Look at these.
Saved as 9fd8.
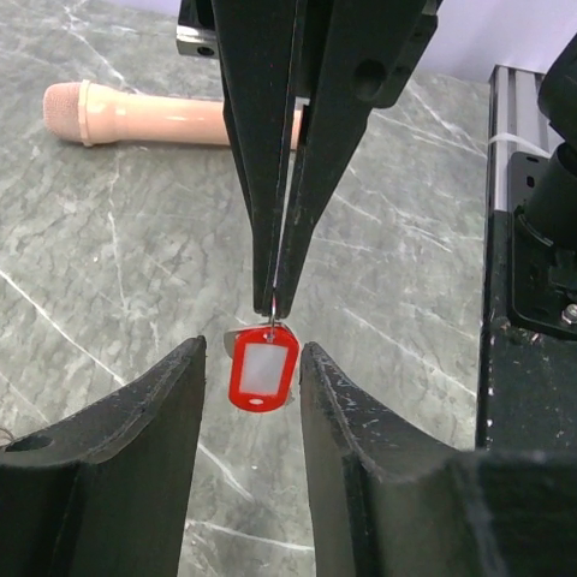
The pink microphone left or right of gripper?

left

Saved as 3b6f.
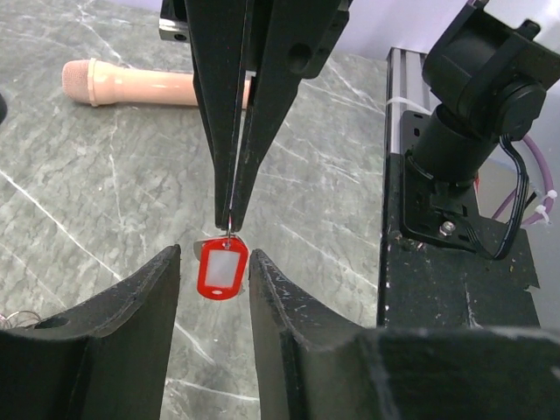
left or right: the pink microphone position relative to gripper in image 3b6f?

left

